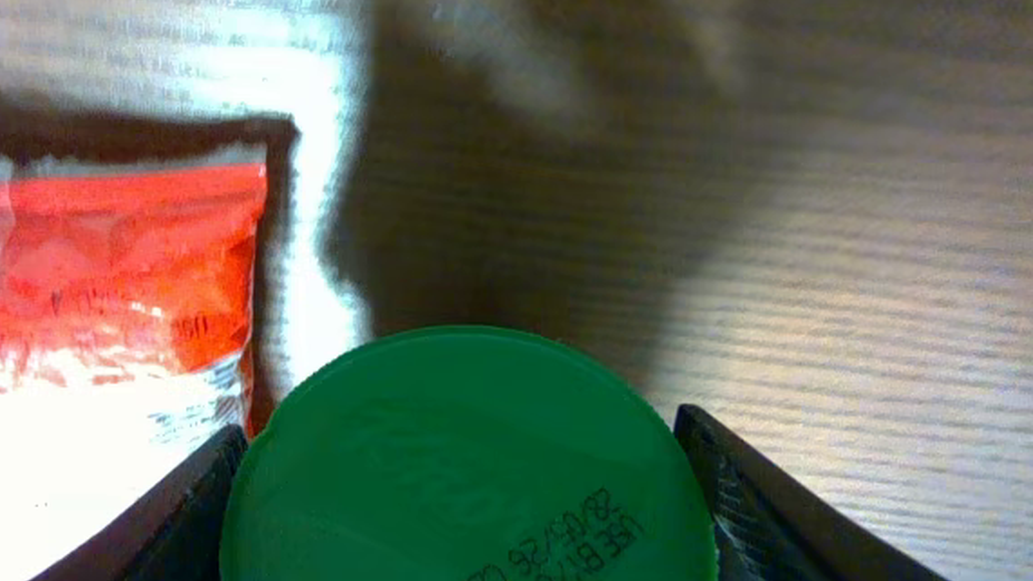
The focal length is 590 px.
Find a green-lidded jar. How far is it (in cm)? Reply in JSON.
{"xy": [464, 458], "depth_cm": 6.7}
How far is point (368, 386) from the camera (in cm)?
7.1
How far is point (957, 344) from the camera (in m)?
0.11
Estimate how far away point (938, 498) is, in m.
0.14
